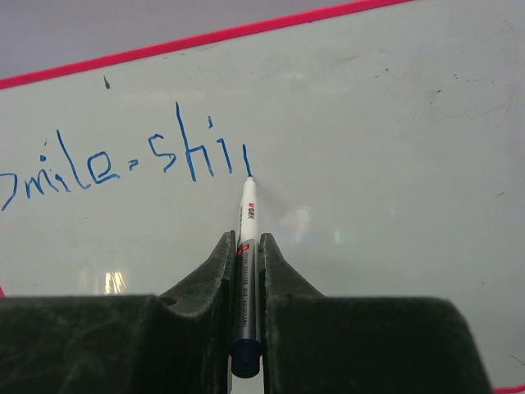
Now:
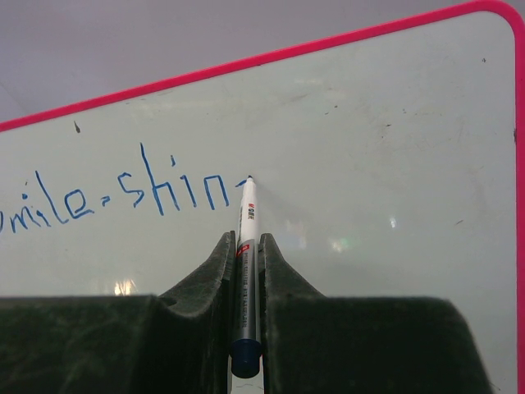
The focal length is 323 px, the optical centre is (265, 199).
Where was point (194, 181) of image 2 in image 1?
[232, 145]
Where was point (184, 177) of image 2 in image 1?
[221, 140]
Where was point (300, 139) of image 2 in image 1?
[348, 102]
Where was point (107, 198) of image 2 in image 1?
[135, 161]
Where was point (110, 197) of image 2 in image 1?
[138, 160]
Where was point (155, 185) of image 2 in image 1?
[189, 149]
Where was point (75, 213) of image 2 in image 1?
[98, 177]
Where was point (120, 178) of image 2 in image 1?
[151, 140]
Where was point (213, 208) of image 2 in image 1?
[250, 175]
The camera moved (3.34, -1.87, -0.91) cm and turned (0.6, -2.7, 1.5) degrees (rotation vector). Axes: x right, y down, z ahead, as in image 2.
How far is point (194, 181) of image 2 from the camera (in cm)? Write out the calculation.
In image 1: (232, 145)
Lens distortion: small
Without the rotation = (232, 145) rotated by (-0.6, 2.7, -1.5) degrees = (246, 149)
Disparity in x = 246 - 194 = 52 px
Pixels from centre = 246 - 265 = -19 px
Depth = (focal length * move right - pixels from centre * move ahead) / disparity = (323 * 3.34 - (-19) * (-0.91)) / 52 = (1078.82 - 17.29) / 52 = 1061.53 / 52 = 20.4 cm
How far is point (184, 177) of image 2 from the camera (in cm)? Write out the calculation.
In image 1: (221, 140)
Lens distortion: small
Without the rotation = (221, 140) rotated by (-0.6, 2.7, -1.5) degrees = (235, 145)
Disparity in x = 235 - 184 = 51 px
Pixels from centre = 235 - 265 = -30 px
Depth = (focal length * move right - pixels from centre * move ahead) / disparity = (323 * 3.34 - (-30) * (-0.91)) / 51 = (1078.82 - 27.3) / 51 = 1051.52 / 51 = 20.6 cm
